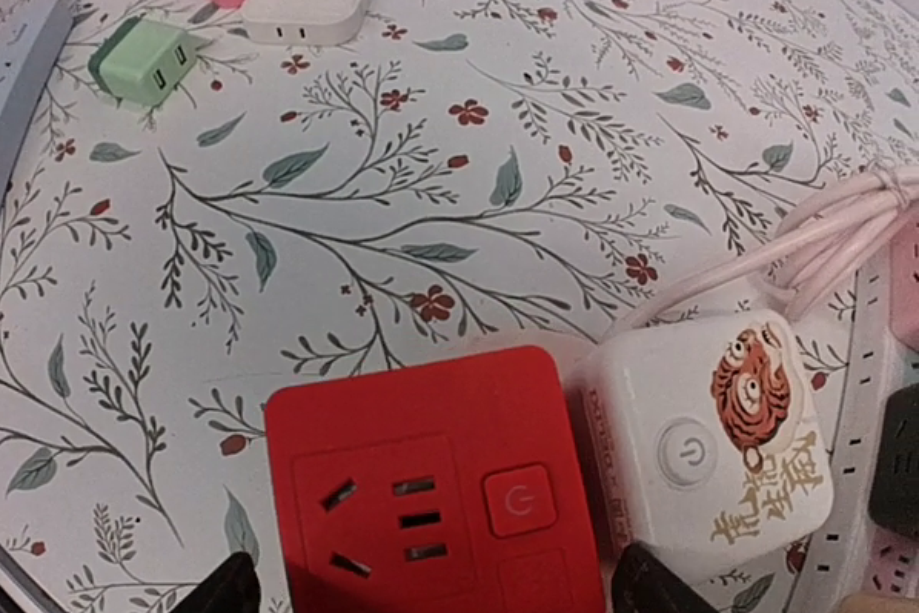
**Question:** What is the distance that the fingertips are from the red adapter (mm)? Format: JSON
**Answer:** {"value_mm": 16}

